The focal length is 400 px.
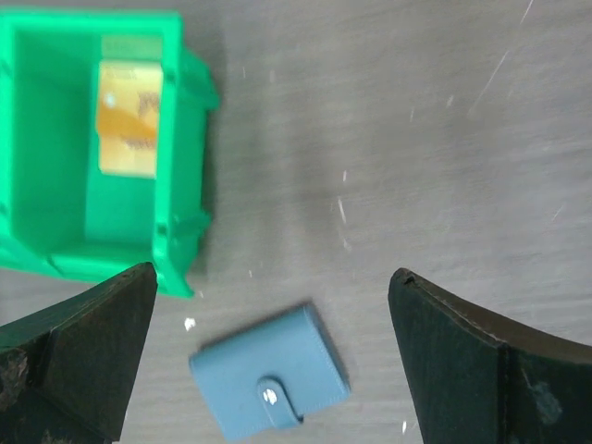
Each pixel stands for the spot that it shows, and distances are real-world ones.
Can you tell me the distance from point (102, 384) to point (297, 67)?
25.1 centimetres

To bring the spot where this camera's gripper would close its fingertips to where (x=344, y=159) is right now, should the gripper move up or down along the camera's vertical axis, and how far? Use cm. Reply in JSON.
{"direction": "up", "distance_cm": 6.5}

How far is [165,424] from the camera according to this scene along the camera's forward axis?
333 mm

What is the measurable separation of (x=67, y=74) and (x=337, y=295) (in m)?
0.26

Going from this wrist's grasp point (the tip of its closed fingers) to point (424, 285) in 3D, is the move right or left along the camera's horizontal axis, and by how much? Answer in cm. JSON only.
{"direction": "right", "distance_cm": 4.8}

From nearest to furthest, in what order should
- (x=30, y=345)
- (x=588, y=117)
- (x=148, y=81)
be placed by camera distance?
(x=30, y=345) → (x=588, y=117) → (x=148, y=81)

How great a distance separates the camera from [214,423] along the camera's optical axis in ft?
1.07

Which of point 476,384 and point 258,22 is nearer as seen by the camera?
point 476,384

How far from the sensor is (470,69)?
0.28 m

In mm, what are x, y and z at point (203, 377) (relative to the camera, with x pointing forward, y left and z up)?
(300, 71, -119)

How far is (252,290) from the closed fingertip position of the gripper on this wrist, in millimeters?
167

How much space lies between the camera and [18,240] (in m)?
0.26

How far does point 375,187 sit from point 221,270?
133mm

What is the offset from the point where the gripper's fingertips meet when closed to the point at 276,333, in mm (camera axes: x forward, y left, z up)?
(144, 5, -62)

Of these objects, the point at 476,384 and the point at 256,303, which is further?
the point at 256,303

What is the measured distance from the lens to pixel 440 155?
284 millimetres

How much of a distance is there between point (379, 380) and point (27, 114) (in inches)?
12.24

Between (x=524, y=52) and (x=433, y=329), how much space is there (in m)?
0.24

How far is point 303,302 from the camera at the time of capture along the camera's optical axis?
0.31 m

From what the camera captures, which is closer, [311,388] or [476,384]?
[476,384]

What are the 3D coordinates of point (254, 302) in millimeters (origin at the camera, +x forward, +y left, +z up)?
(311, 32, -63)

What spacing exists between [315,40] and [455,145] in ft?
0.41

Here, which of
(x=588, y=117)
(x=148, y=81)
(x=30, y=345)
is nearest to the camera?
(x=30, y=345)

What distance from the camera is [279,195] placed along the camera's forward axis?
11.89 inches

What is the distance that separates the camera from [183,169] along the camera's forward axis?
0.837 feet

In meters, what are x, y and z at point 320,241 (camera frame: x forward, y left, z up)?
(0.300, -0.018, -0.015)

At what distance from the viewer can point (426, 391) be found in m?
0.11
